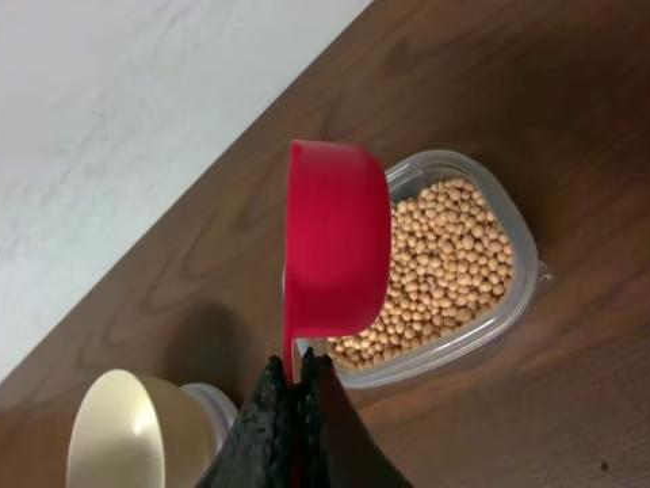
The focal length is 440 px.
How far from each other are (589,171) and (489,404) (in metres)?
0.159

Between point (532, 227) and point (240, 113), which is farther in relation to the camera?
point (240, 113)

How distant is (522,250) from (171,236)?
0.445 meters

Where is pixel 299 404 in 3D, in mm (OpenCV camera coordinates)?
(-5, 30, 82)

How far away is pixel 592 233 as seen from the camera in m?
0.279

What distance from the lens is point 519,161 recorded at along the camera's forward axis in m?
0.313

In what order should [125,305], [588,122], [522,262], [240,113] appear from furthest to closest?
[125,305]
[240,113]
[588,122]
[522,262]

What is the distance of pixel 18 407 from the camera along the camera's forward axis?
30.15 inches

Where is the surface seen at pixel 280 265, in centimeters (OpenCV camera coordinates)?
(-4.4, 2.0, 42.9)

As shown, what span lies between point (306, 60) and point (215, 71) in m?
0.096

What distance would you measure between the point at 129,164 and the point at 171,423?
299mm

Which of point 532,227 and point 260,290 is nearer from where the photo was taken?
point 532,227

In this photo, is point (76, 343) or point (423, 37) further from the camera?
point (76, 343)

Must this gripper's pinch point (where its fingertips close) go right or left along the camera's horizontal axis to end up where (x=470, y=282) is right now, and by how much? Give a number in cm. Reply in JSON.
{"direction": "right", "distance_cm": 9.1}

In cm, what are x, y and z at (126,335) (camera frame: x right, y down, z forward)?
(-27.3, 12.6, 58.0)

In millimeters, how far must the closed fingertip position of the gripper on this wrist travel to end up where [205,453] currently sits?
316

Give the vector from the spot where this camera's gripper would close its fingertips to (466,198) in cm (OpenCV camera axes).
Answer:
(9.4, -6.2, 17.9)

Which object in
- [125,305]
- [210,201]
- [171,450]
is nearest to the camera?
[171,450]

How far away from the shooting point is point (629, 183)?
27.3 cm

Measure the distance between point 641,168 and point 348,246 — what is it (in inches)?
10.04

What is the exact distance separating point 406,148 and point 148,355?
40.1 cm

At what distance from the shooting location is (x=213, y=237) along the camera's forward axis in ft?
1.655

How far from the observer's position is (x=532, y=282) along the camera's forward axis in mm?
229

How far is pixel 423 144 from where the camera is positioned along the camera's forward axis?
36.1 cm

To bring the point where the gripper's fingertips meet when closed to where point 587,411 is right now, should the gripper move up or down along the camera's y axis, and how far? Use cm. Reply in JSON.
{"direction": "down", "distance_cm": 6.0}

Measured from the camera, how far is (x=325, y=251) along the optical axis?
0.301ft

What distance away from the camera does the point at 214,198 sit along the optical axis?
518 millimetres
